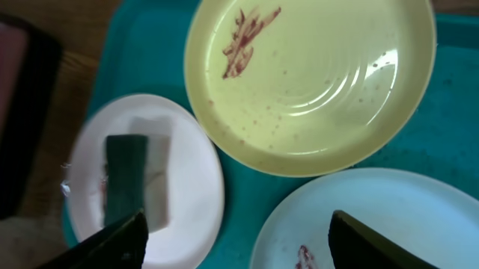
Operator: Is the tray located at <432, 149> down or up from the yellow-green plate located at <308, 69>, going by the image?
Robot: down
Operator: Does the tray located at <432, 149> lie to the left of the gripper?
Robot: no
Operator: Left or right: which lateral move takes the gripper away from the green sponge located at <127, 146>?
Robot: right
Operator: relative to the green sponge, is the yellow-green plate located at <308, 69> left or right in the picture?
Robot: right
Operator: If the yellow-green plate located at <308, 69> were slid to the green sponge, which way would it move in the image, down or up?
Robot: down
